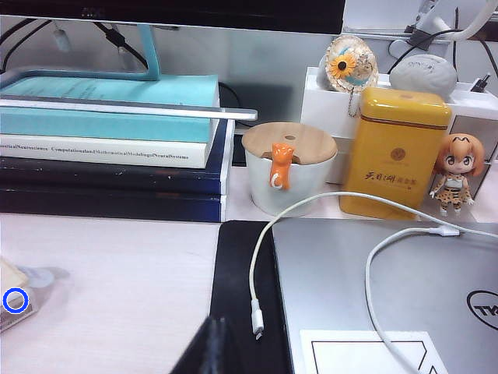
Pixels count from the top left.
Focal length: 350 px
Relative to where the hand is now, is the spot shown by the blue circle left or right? Left
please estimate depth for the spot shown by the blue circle About 24.9 centimetres
